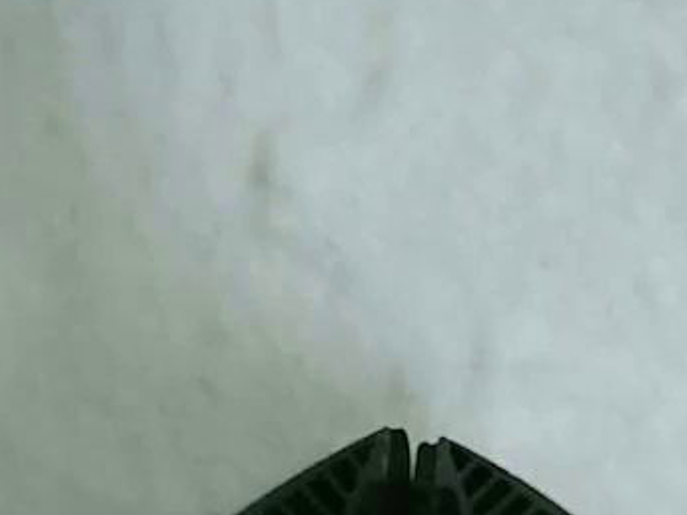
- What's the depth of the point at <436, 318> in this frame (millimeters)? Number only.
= 142
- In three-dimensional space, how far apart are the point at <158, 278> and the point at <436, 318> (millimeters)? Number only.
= 45
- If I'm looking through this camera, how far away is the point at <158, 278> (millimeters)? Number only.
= 149
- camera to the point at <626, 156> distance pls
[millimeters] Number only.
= 144
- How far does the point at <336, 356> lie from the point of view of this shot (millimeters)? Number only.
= 143
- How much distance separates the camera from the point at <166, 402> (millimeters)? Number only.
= 145
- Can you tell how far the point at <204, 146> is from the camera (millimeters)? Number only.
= 152
